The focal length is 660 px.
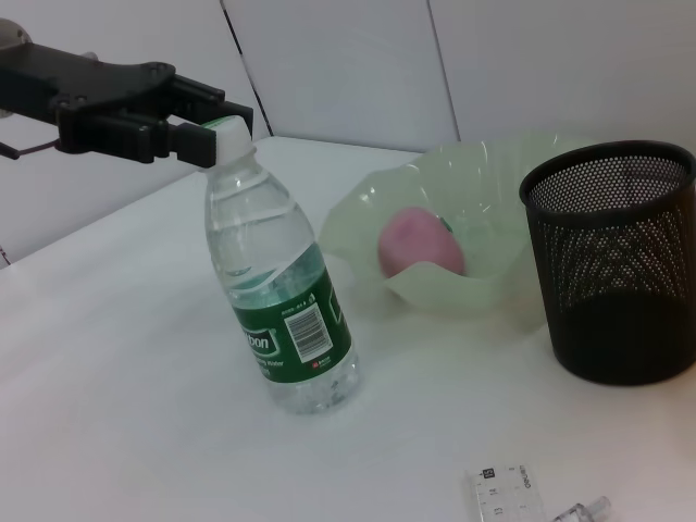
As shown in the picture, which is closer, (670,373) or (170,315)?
(670,373)

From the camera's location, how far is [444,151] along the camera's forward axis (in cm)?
55.3

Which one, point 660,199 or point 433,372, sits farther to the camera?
point 433,372

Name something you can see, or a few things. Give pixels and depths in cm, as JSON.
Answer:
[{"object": "pale green plate", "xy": [491, 289], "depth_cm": 39.5}, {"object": "peach", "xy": [422, 244], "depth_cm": 45.8}, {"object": "slightly tilted bottle", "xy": [282, 308], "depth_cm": 35.8}]

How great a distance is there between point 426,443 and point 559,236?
12.8 cm

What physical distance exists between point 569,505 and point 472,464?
0.051 m

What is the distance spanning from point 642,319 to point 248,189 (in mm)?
208

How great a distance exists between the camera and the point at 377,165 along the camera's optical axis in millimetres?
756

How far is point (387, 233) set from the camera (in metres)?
0.479

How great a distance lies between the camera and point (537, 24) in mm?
544

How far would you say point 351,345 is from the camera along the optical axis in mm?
404

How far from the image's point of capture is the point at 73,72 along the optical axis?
0.347 m

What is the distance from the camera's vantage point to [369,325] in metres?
0.467

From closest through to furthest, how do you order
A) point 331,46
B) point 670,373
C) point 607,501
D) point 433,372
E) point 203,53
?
point 607,501 < point 670,373 < point 433,372 < point 331,46 < point 203,53

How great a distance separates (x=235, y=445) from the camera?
1.297ft

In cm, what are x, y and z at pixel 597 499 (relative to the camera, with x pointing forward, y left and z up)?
(28.9, -10.5, -10.3)

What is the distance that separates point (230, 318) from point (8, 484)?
0.191 meters

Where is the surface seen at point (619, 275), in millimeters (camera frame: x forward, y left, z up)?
(316, -126, -6)
